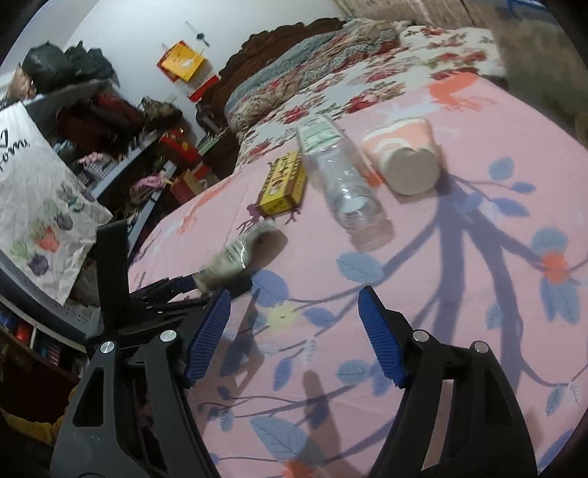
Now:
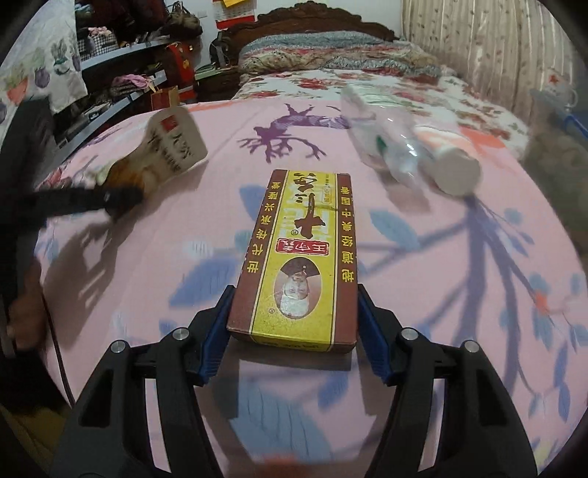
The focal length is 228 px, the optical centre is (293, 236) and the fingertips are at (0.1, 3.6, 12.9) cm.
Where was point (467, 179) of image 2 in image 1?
[426, 170]
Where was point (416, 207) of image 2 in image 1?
[378, 236]
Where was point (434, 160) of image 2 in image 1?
[382, 175]
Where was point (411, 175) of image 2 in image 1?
[359, 213]
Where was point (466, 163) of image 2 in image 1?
[414, 157]
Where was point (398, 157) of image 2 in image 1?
[335, 204]
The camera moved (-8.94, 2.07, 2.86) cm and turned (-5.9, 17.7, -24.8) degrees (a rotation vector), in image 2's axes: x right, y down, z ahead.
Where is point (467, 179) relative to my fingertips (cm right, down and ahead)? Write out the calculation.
Match in image 1: (426, 170)
Lens distortion: too large to triangulate
Depth ≈ 16.2 cm
Right of the camera ≈ 16.4 cm
Down from the camera ≈ -5.4 cm
Offset = (right, down, depth) - fingertips = (16.4, -5.4, 16.2) - (0.1, 3.6, 12.9) = (16.3, -9.0, 3.3) cm
If I closed now, would that point be between the fingertips? no
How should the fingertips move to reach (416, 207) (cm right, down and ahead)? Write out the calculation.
Match in image 1: (378, 236)
Lens distortion: too large to triangulate
Depth ≈ 17.3 cm
Right of the camera ≈ 10.6 cm
Down from the camera ≈ -2.5 cm
Offset = (right, down, depth) - fingertips = (10.6, -2.5, 17.3) - (0.1, 3.6, 12.9) = (10.5, -6.1, 4.4) cm
If I closed now, would that point be between the fingertips? no
